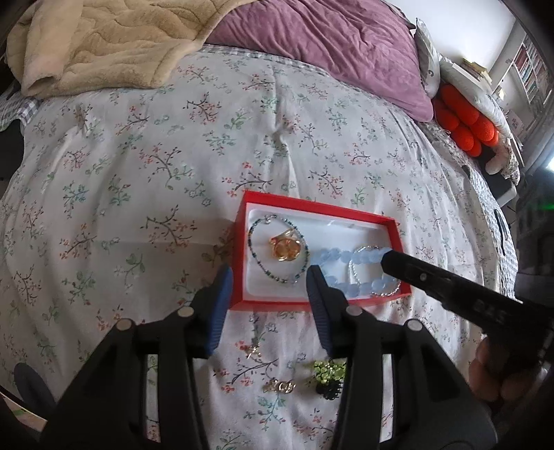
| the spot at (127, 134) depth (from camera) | 9.7 inches. |
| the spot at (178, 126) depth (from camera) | 10.6 inches. |
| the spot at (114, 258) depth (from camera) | 6.6 inches. |
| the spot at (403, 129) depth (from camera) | 16.3 inches. |
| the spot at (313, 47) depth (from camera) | 16.6 inches. |
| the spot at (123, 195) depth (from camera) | 7.8 inches. |
